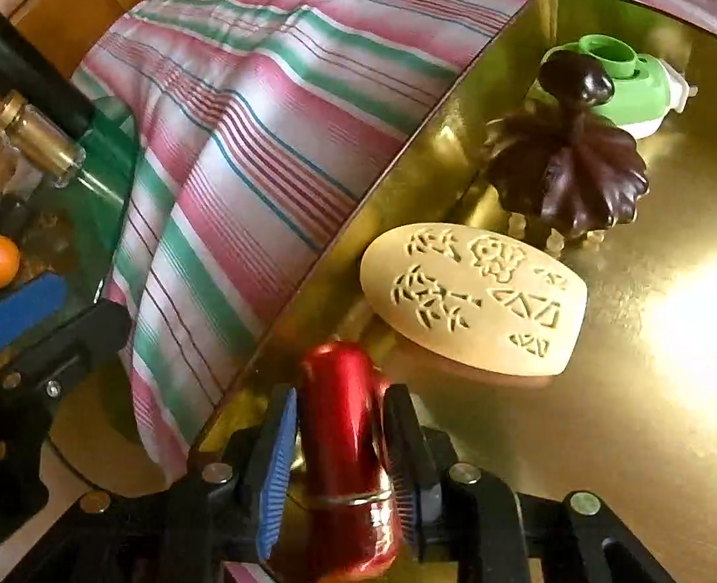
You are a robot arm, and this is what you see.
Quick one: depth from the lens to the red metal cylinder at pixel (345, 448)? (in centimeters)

About 11.2 cm.

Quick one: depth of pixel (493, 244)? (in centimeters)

About 11.9 cm.

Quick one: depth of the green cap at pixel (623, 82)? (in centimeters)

About 12.4 cm.

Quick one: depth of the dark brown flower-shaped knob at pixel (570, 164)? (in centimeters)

About 11.2 cm.

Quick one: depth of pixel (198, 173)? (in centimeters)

About 21.2 cm.

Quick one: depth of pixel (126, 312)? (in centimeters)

About 12.1 cm.

